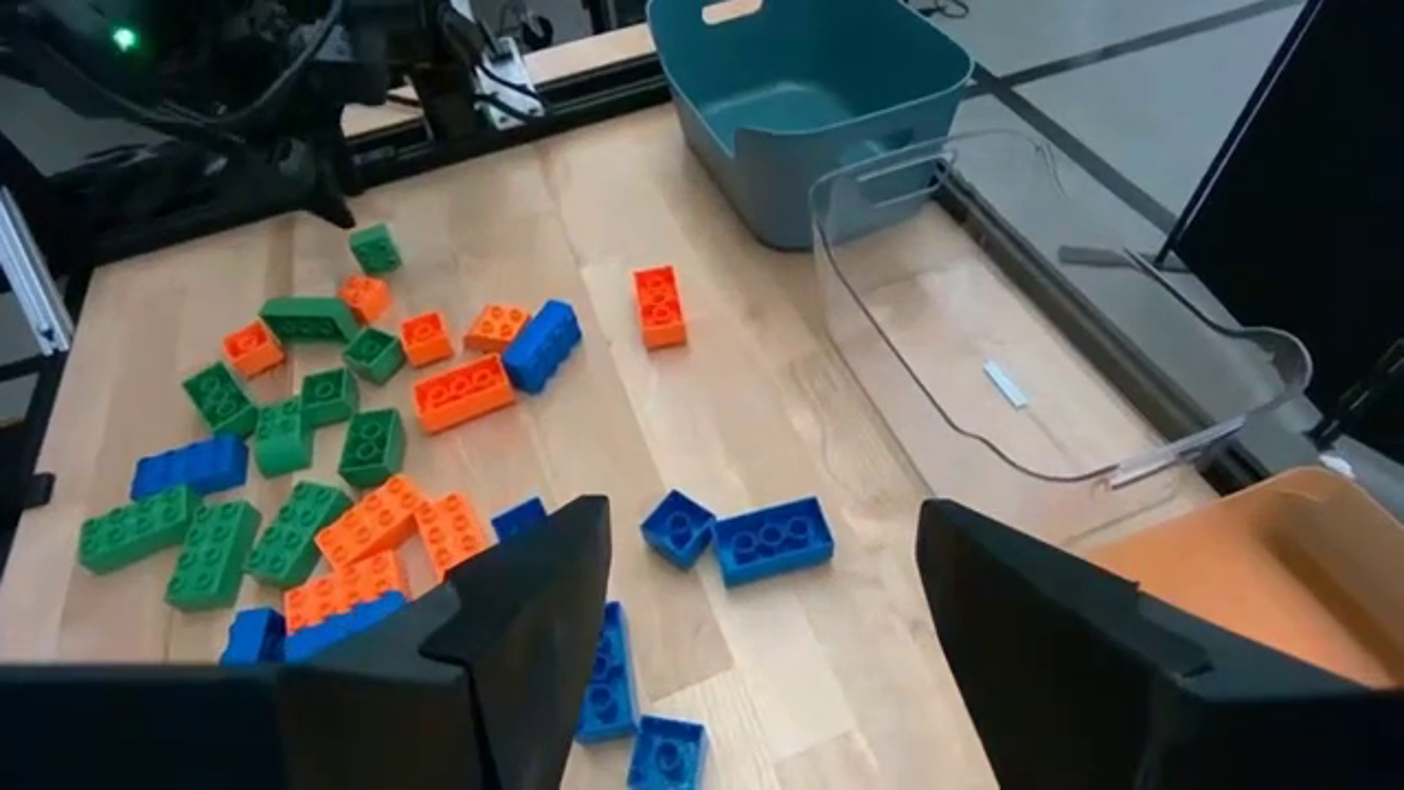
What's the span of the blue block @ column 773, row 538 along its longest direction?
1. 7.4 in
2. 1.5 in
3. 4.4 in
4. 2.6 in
4.
